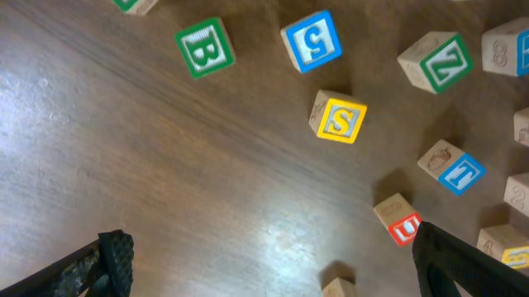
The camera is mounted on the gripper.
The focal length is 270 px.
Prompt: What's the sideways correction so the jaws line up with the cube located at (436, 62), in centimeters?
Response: Right by 11.8 centimeters.

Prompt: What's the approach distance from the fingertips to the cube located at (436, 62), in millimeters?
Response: 119 millimeters.

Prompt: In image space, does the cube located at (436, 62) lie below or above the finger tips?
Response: Above.

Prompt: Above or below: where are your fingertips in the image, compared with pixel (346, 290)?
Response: Above.

